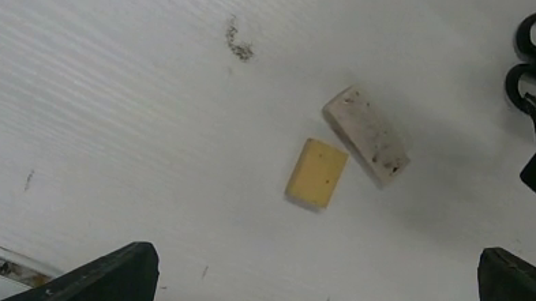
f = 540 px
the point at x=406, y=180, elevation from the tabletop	0 mm
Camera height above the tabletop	276 mm
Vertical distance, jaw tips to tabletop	137 mm
